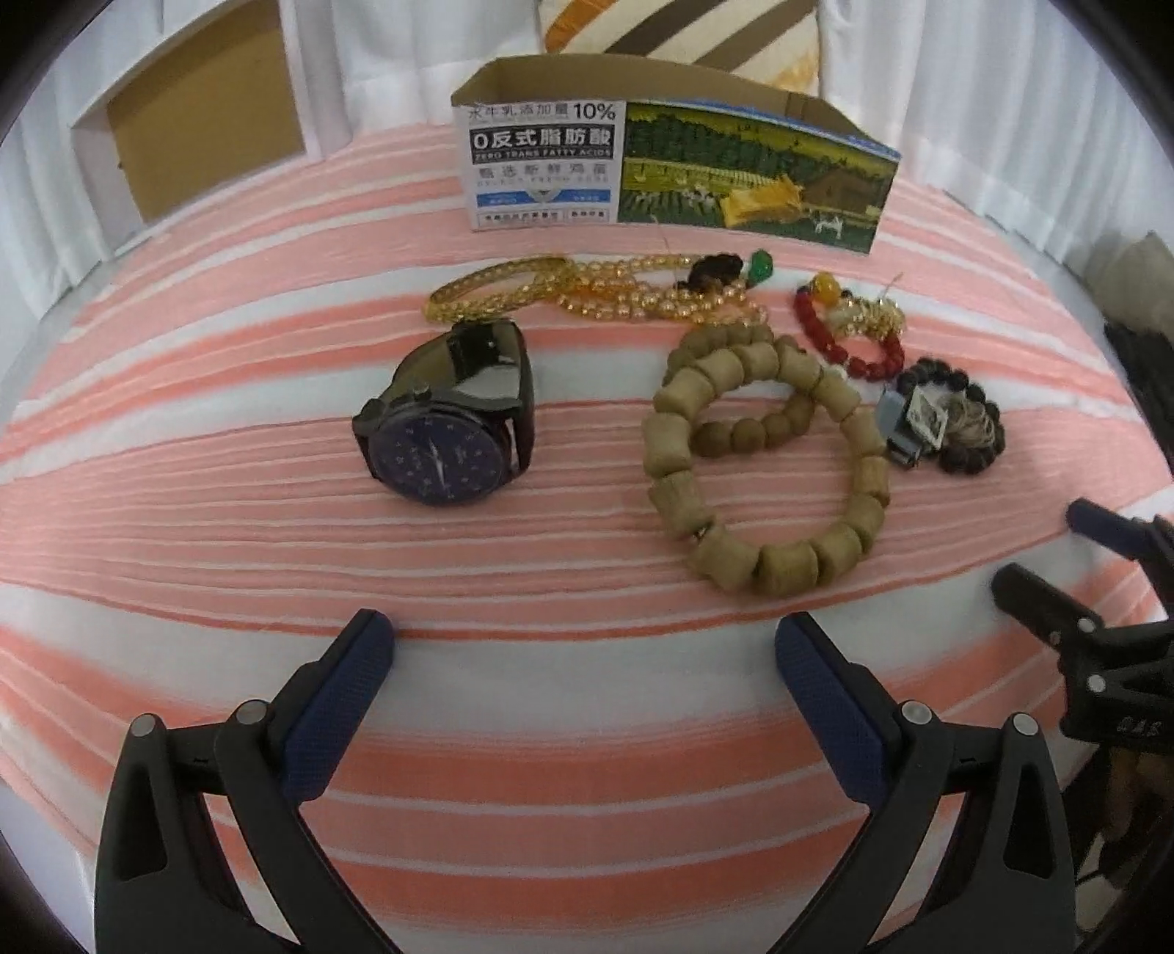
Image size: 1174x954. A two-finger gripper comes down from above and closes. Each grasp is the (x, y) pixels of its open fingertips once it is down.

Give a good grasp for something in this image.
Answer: [[732, 486], [865, 402]]

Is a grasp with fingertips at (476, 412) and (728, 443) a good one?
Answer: No

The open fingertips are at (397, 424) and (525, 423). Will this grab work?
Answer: No

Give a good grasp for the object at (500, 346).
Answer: [[349, 412], [586, 401]]

